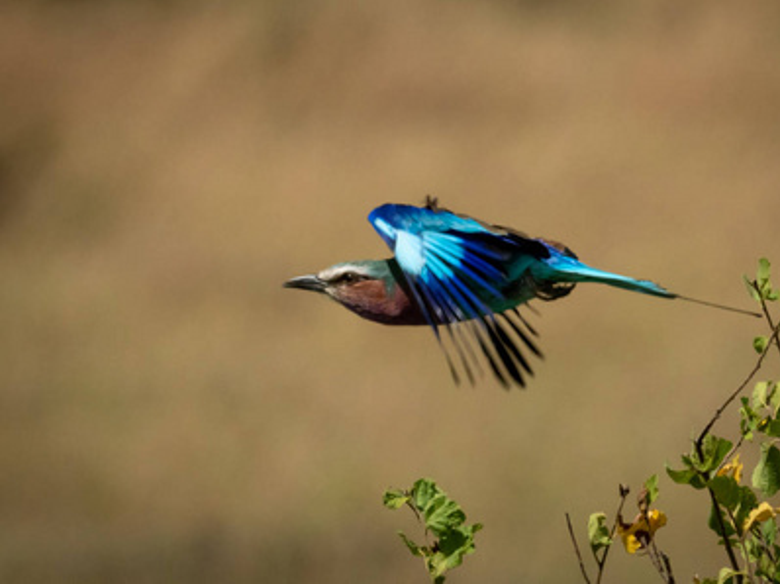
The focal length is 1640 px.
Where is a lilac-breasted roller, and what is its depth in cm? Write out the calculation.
Position in the image: (465, 285)
Endpoints: (289, 281), (751, 312)
Apparent size = sqrt((751 - 289)**2 + (312 - 281)**2) = 463 px
Physical size ~ 36.0 cm
Distance = focal length * physical size / apparent size = 1640 * 36.0 / 463 = 127.5 cm
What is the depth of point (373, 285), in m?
1.290
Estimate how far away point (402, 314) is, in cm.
128.8
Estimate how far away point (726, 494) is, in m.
1.185
